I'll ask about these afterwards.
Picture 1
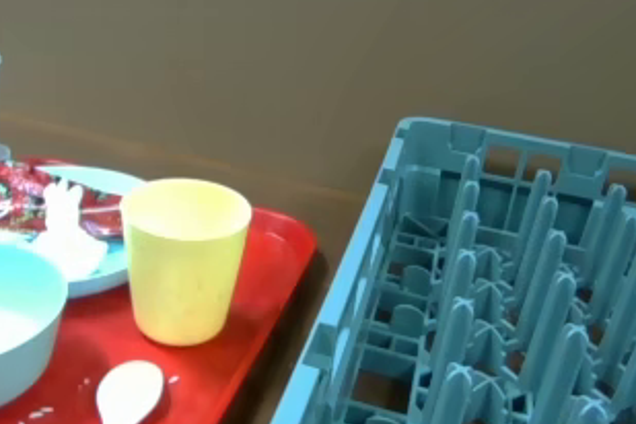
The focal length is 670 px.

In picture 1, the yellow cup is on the left.
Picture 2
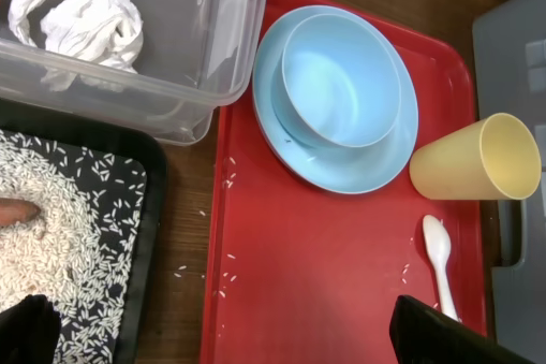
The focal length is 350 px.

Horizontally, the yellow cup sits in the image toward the right.
